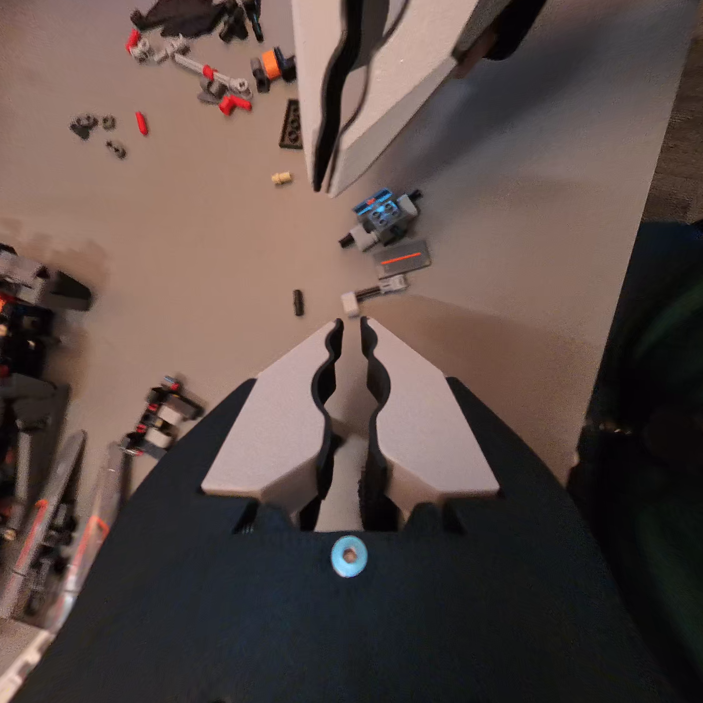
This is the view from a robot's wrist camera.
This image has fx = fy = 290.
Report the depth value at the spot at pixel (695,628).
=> 13.1 centimetres.
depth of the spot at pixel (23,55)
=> 22.7 centimetres.
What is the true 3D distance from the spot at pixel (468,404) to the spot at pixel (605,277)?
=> 14.8 centimetres.
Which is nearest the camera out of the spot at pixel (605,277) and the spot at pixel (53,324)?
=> The spot at pixel (605,277).
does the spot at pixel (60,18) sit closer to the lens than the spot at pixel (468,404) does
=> No.
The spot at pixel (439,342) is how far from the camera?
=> 17.6 centimetres.
